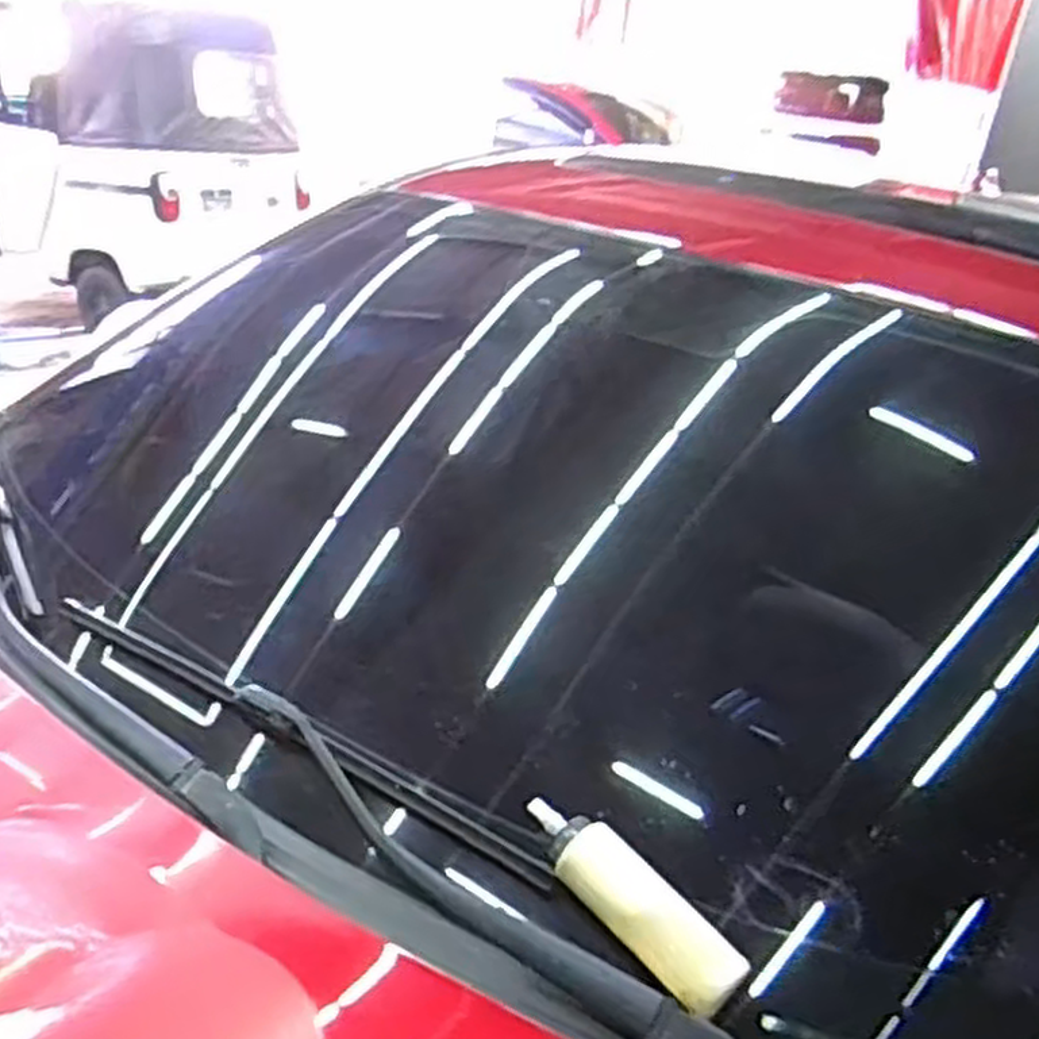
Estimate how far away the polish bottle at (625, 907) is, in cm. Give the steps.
Edges: (528, 801), (729, 998)
Real span ~ 20.8 cm
Apparent span = sqrt((729 - 528)**2 + (998 - 801)**2) = 281 px
Focal length ~ 1040 px
Depth = focal length * real span / apparent span = 1040 * 20.8 / 281 = 77.0 cm
